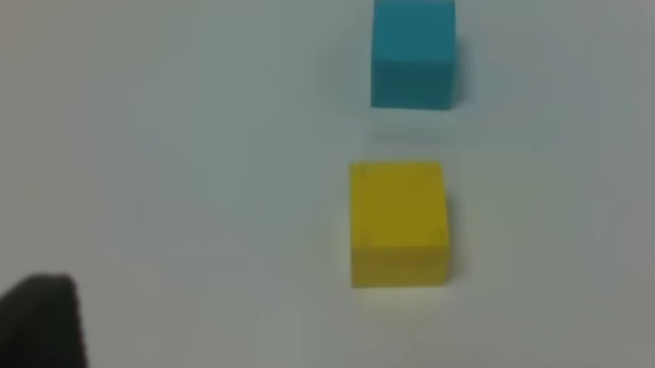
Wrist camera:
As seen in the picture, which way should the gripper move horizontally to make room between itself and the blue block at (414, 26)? left
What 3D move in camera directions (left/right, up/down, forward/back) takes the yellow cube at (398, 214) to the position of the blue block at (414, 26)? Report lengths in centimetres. right by 1.1 centimetres, up by 8.2 centimetres, forward by 5.8 centimetres
